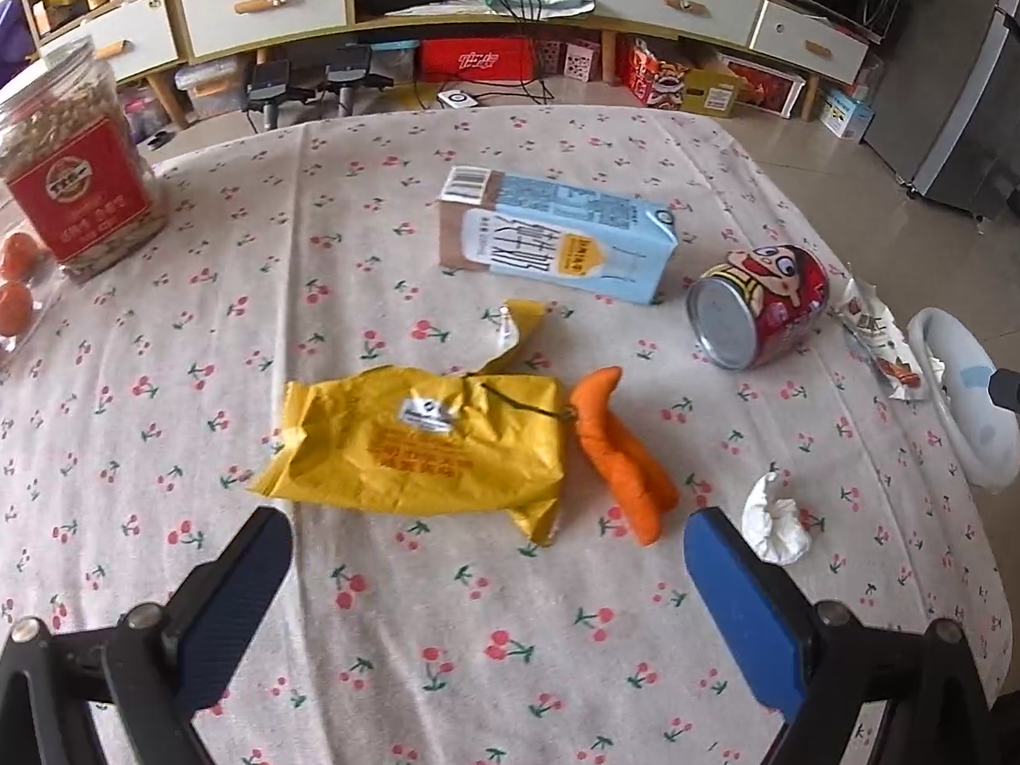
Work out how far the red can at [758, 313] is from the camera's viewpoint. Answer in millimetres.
It's about 201 millimetres away.

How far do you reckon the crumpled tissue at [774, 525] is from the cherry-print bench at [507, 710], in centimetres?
That's roughly 13.6 centimetres.

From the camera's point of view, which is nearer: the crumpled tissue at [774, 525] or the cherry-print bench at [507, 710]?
The cherry-print bench is closest.

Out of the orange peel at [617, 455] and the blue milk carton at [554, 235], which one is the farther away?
The blue milk carton, by depth.

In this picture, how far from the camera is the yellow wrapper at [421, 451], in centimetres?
It's roughly 19.1 centimetres from the lens.

